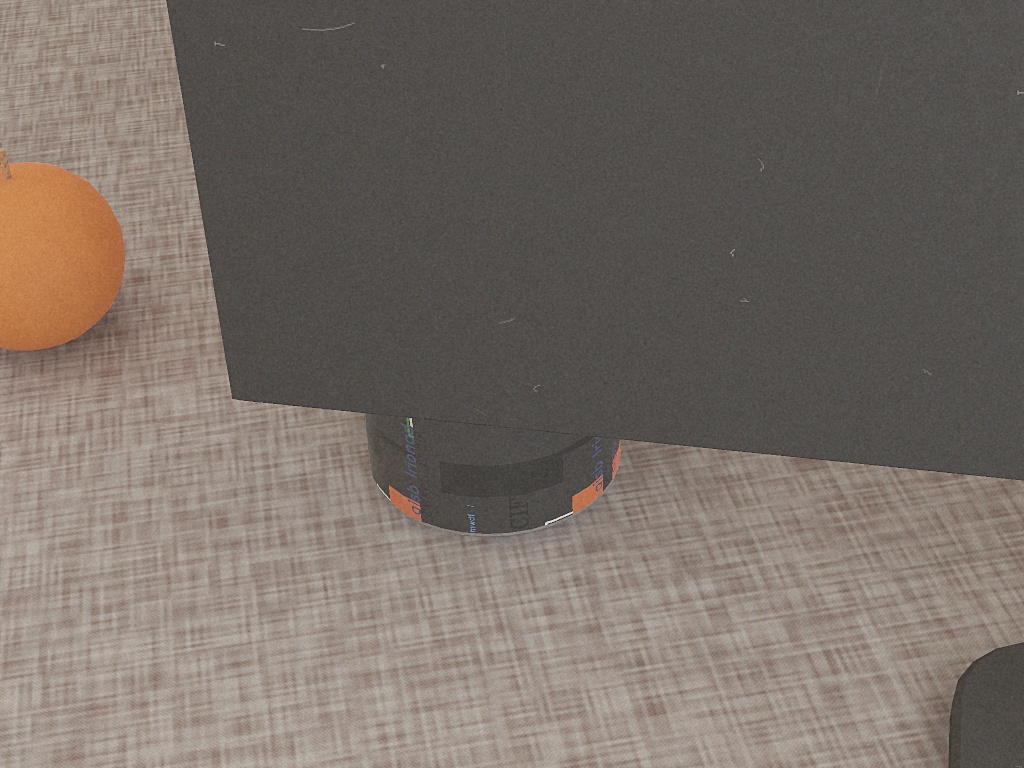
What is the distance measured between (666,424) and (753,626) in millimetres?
162

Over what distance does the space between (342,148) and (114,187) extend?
39.1 cm

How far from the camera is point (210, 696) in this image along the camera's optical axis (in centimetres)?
45.1

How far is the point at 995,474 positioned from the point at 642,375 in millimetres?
64

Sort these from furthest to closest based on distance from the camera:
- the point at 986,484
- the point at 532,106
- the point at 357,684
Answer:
the point at 986,484 → the point at 357,684 → the point at 532,106

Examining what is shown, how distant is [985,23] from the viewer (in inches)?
10.25

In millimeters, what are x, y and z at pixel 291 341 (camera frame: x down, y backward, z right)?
(-8, -324, -41)

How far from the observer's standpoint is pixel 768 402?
12.18 inches

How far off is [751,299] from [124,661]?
235 millimetres

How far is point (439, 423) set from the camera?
1.544 feet

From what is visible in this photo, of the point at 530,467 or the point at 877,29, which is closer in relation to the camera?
the point at 877,29

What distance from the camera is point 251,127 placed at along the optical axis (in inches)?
11.75

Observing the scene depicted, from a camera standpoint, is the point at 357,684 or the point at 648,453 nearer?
the point at 357,684

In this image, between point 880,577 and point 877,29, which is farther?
point 880,577

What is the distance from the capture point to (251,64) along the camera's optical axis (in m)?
0.291

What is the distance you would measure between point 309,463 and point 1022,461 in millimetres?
268

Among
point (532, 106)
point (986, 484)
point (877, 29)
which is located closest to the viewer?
point (877, 29)

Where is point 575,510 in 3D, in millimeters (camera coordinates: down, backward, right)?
(36, -496, 18)

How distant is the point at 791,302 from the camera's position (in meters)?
0.296

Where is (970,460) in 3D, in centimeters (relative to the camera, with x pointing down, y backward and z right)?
(1.3, -30.7, 8.0)

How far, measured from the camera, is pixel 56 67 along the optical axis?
0.752 meters

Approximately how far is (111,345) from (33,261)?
1.87 inches

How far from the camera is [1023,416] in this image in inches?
11.80
